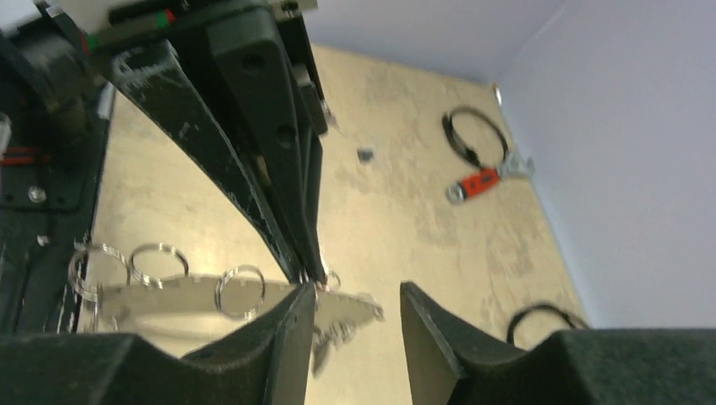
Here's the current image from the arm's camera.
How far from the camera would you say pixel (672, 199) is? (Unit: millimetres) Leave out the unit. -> 548
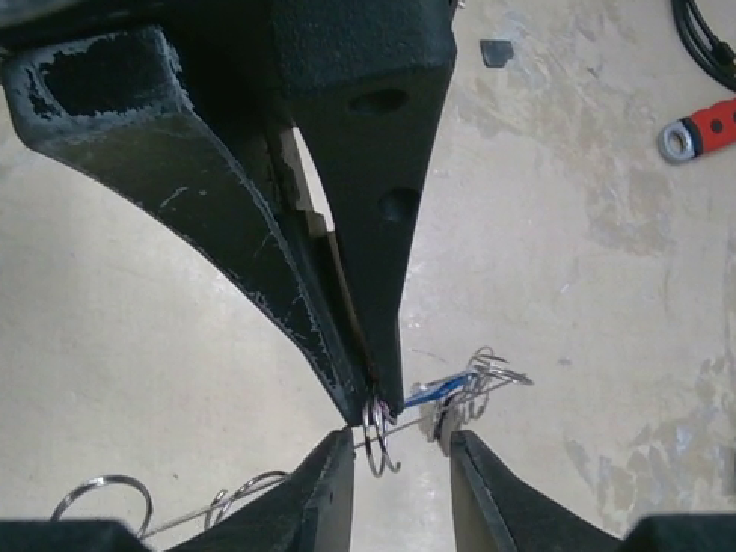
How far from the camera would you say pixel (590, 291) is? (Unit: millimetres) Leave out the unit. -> 466
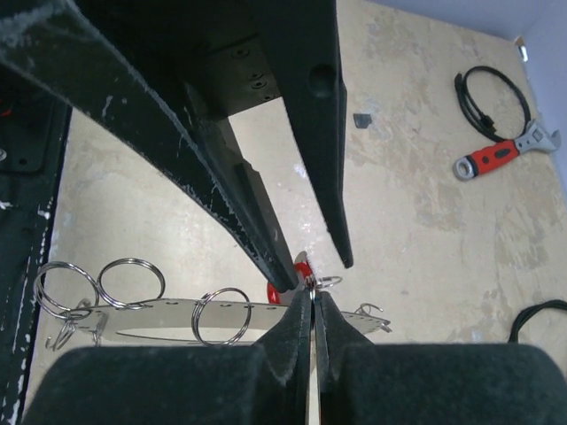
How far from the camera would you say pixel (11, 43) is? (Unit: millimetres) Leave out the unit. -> 81
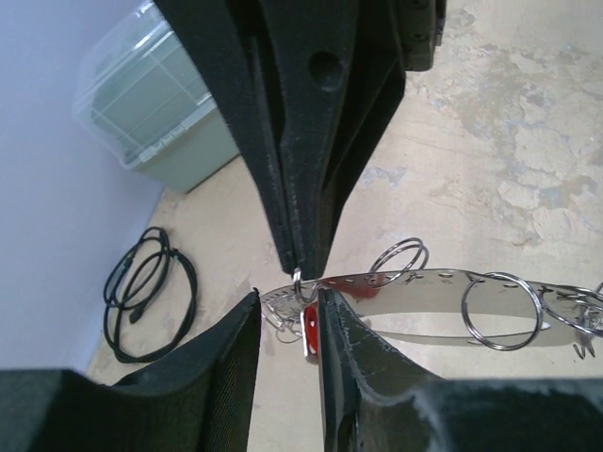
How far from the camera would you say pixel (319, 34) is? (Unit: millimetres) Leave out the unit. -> 84
